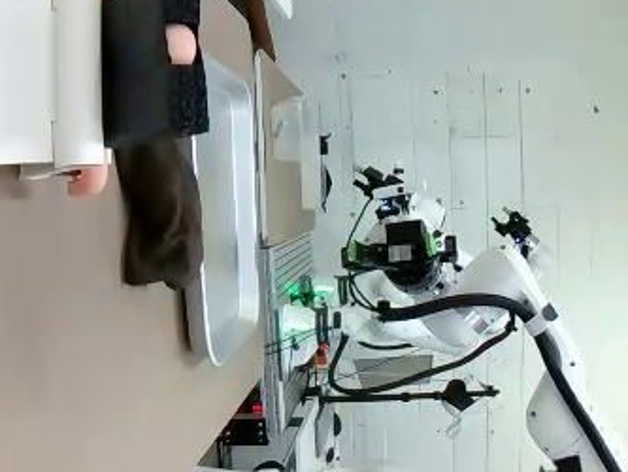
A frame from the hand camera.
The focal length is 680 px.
<question>Range to the roller at pixel (x=76, y=65), in metres? Number only.</question>
<answer>0.33</answer>
<question>Tell me the distance from the camera to point (x=334, y=448). Answer in metres. Number only.</question>
<answer>3.18</answer>
<question>Estimate how far from the lens point (x=568, y=227) is. Answer in metres. Number only.</question>
<answer>3.66</answer>
<question>Range to point (x=27, y=382), in metres? Number only.</question>
<answer>0.41</answer>
<question>what is distance of point (x=16, y=446) to the camera
Answer in metres. Number only.</question>
<answer>0.39</answer>
<question>Find the distance between point (x=312, y=214) and the camera. Answer in metres. Number only.</question>
<answer>3.07</answer>
